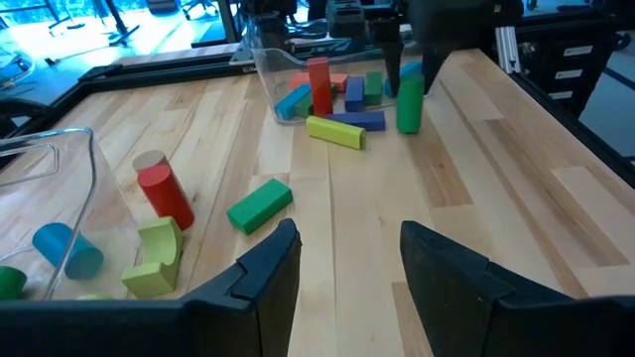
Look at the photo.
To pick up the green bar near x=411, y=87, how wide is it across? Answer in centimetres. 2.8
In the real world, how long is the green block near x=270, y=198? Answer in centimetres. 6.3
Which sits in front relative to the camera, the green bar near x=411, y=87 or the blue cylinder near x=52, y=237? blue cylinder
